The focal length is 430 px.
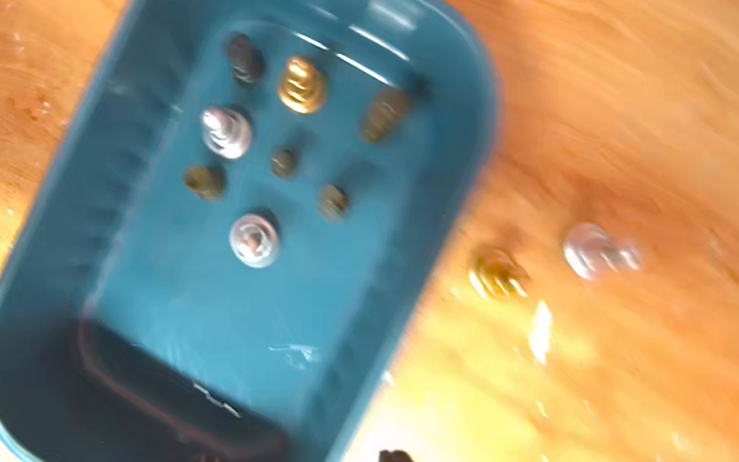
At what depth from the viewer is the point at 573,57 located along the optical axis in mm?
266

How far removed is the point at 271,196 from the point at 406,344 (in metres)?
0.110

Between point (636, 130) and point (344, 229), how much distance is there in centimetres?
17.1

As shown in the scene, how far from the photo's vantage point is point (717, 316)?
27.4 cm

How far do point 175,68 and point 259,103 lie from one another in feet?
0.159

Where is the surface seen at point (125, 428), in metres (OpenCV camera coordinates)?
(-0.130, 0.098, 0.211)

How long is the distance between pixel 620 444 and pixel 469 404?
8.5 centimetres

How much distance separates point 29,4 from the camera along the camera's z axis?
0.744ft

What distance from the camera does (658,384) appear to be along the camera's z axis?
0.270 metres

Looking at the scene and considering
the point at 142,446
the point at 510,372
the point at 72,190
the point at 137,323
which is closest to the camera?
the point at 72,190

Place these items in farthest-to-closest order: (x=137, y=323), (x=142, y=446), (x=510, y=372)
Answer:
1. (x=510, y=372)
2. (x=137, y=323)
3. (x=142, y=446)

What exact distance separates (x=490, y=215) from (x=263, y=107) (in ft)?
0.465

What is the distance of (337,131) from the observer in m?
0.247

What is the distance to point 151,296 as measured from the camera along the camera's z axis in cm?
23.1

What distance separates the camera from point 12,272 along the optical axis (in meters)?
0.166

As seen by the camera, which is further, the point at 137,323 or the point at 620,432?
the point at 620,432

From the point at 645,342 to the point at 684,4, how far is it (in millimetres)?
178

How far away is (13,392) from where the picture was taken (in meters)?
0.172

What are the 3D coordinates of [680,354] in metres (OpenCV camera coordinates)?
(0.168, 0.064, 0.272)

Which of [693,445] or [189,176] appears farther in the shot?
[693,445]

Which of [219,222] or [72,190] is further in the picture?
[219,222]

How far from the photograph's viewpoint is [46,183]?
0.563 feet

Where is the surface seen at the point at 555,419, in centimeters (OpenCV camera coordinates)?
(10.1, 9.8, 26.3)
